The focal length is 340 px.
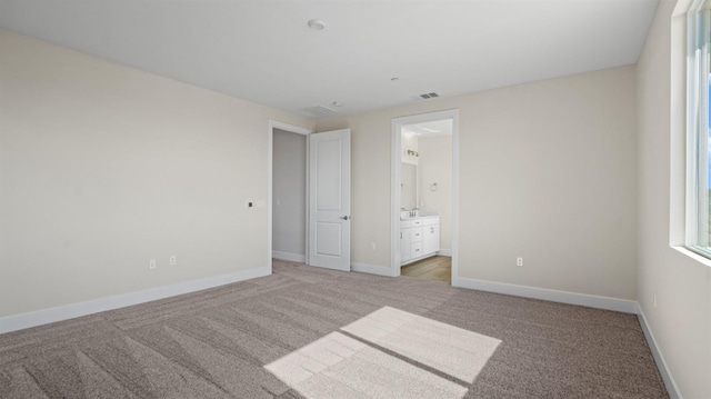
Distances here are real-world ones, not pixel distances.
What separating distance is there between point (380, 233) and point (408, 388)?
353 centimetres

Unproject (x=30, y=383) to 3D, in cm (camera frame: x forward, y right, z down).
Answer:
(220, -209, 119)

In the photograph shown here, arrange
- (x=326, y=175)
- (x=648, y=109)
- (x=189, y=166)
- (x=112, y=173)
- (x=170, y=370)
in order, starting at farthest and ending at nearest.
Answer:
(x=326, y=175), (x=189, y=166), (x=112, y=173), (x=648, y=109), (x=170, y=370)

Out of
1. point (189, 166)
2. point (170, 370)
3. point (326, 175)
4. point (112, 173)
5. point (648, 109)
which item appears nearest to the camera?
point (170, 370)

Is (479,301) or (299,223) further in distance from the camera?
(299,223)

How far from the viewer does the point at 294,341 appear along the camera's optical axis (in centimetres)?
284

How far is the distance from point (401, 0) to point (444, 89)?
7.17 feet

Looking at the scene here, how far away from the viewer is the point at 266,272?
5.40 meters

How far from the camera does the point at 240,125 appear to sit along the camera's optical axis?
5105 millimetres

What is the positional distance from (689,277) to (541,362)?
44.9 inches

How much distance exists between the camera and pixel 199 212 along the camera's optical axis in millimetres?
4574

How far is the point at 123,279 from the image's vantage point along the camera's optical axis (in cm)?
381

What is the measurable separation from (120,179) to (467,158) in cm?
429

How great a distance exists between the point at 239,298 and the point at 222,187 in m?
1.64

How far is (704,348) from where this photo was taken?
5.02 feet

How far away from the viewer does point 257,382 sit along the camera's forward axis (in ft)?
7.23

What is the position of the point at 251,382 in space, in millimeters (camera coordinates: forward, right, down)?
(2205, -672, 1185)

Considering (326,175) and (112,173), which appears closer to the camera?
(112,173)

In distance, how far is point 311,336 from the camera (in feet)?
9.73

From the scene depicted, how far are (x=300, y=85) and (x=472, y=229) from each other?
9.89ft

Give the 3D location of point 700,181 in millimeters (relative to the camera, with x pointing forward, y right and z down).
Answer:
(1983, 2006, -103)

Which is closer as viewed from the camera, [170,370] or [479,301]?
[170,370]

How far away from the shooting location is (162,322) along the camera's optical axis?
3.27m
